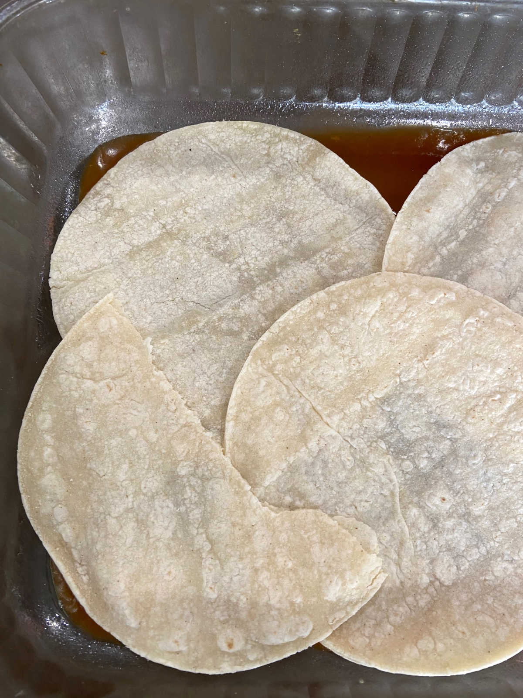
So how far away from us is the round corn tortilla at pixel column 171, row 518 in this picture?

About 27.7 centimeters from the camera.

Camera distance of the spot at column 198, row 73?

Around 34.6 centimeters.

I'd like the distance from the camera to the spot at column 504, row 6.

It's roughly 32.6 centimeters from the lens.

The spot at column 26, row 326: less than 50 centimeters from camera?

yes

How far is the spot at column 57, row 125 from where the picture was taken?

The spot at column 57, row 125 sits about 34.0 centimeters away.

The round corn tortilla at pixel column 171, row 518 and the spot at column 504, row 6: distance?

Best guess: 26.3 centimeters.

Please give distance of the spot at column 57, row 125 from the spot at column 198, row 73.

I get 7.1 centimeters.

